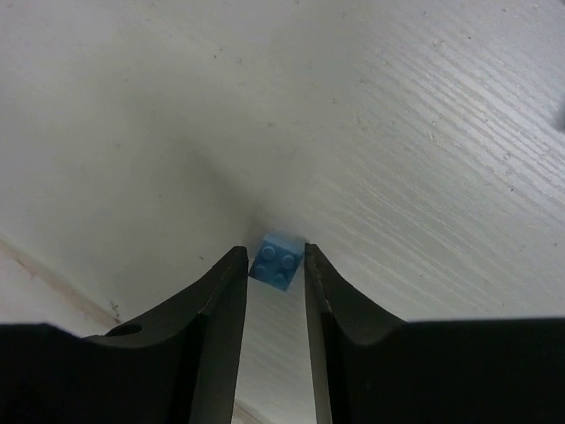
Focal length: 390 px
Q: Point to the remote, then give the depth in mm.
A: I can't see the remote here.
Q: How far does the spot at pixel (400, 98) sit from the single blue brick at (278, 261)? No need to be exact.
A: 75 millimetres
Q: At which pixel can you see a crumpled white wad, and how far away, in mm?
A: I don't see the crumpled white wad anywhere in the frame.
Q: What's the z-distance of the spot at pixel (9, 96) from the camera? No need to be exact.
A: 156 millimetres
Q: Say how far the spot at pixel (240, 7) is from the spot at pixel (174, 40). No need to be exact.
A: 27 millimetres
